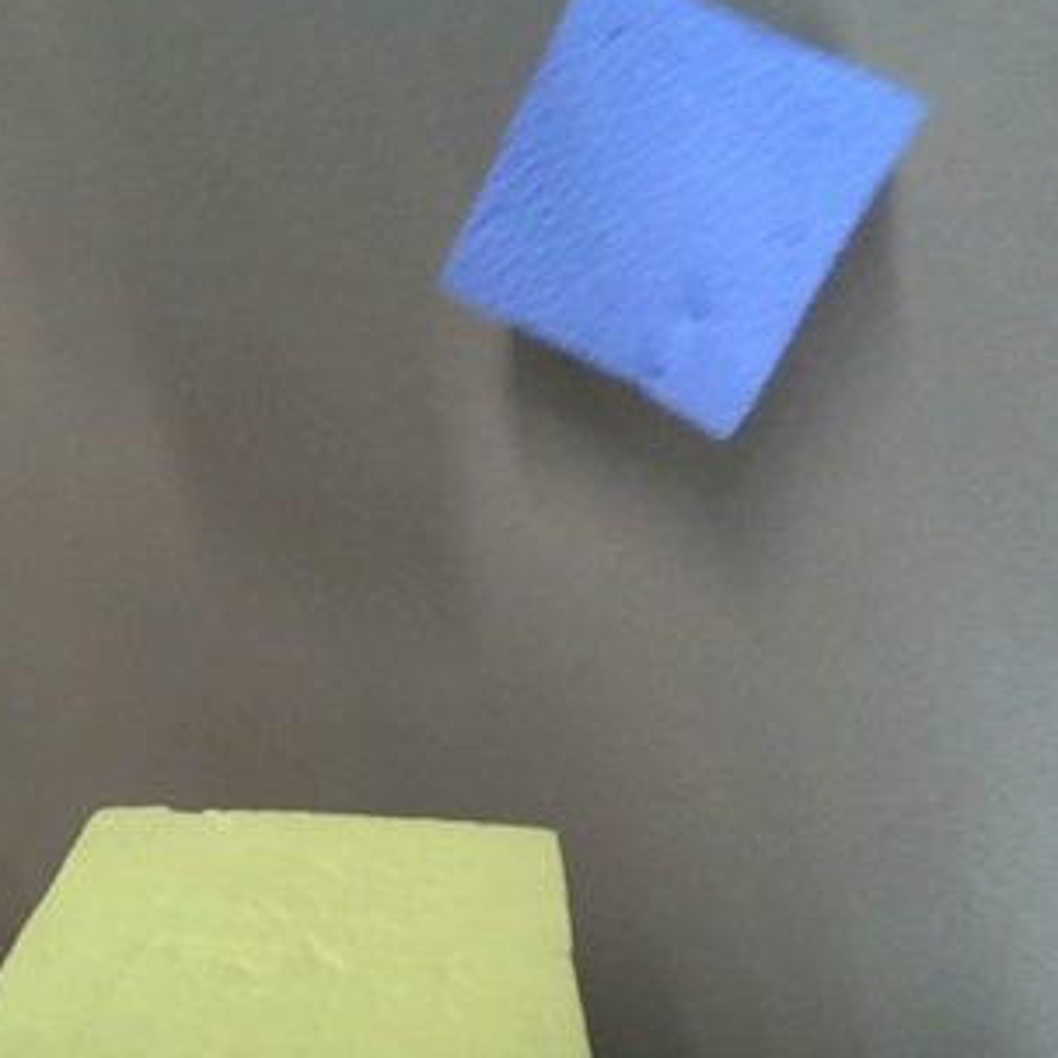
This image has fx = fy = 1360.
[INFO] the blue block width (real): 58 millimetres
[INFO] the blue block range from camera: 222 millimetres
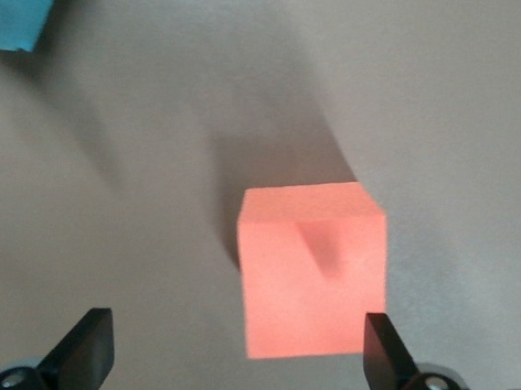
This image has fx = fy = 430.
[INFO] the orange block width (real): 59 millimetres
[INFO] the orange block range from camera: 172 millimetres
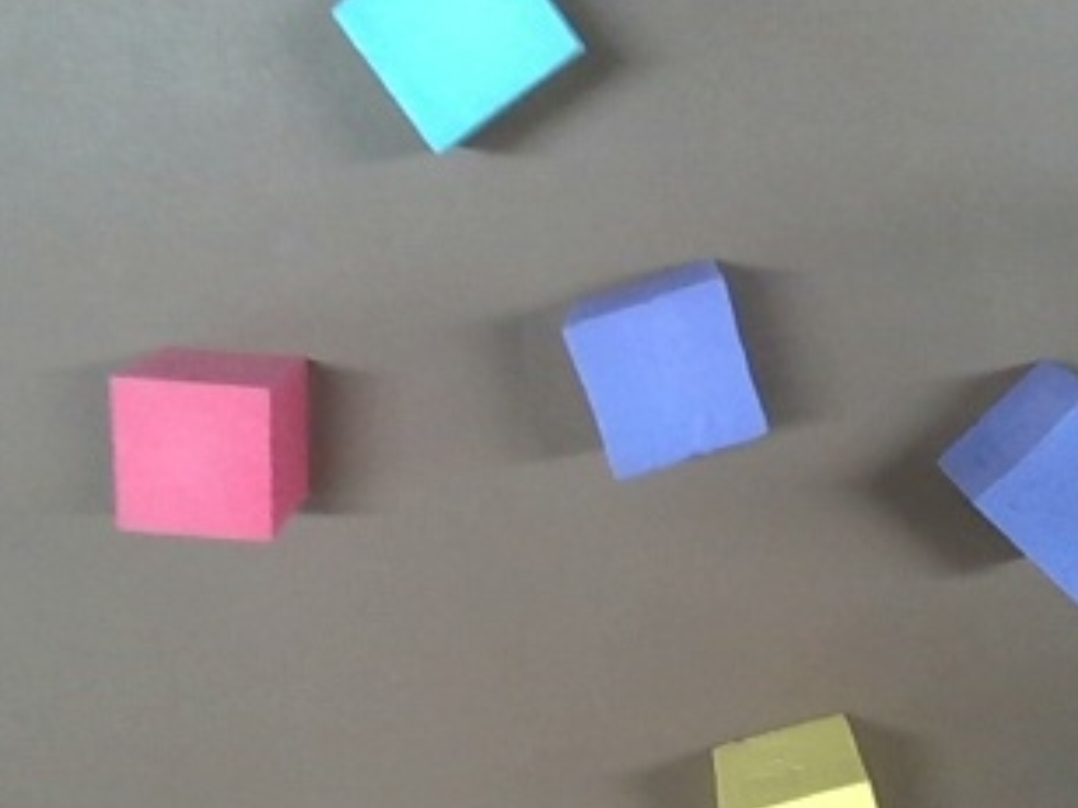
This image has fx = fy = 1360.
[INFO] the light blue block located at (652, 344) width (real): 56 millimetres
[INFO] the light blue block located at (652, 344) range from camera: 479 millimetres
